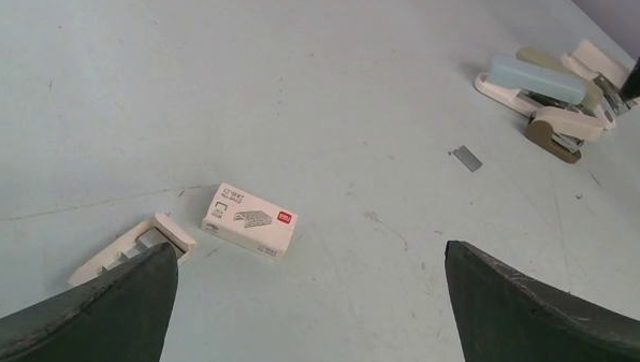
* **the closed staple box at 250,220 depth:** 28.6 centimetres.
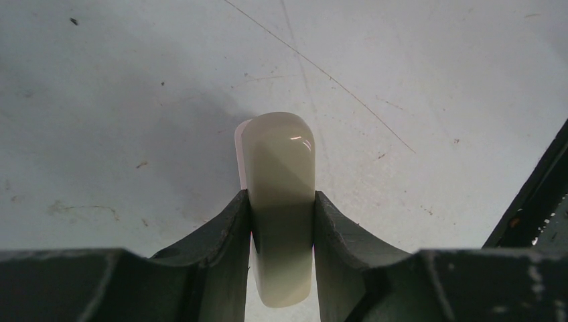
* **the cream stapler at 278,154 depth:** 11.5 centimetres.
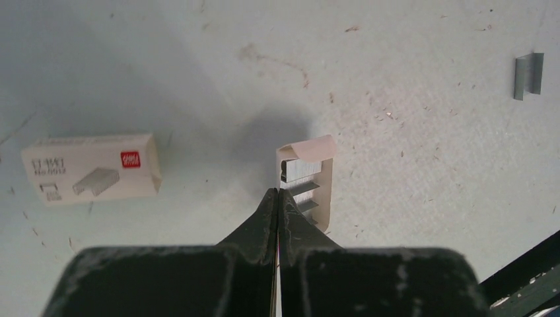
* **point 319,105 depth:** 16.3 centimetres.
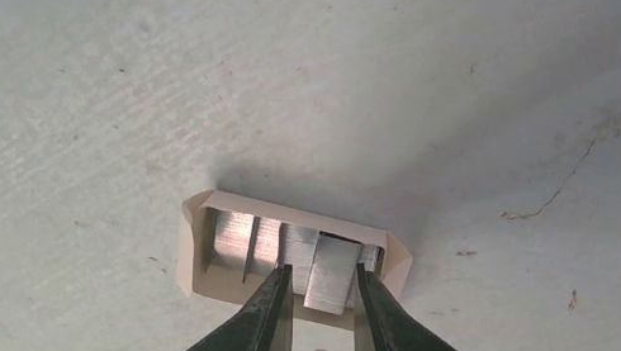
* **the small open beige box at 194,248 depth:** 15.7 centimetres.
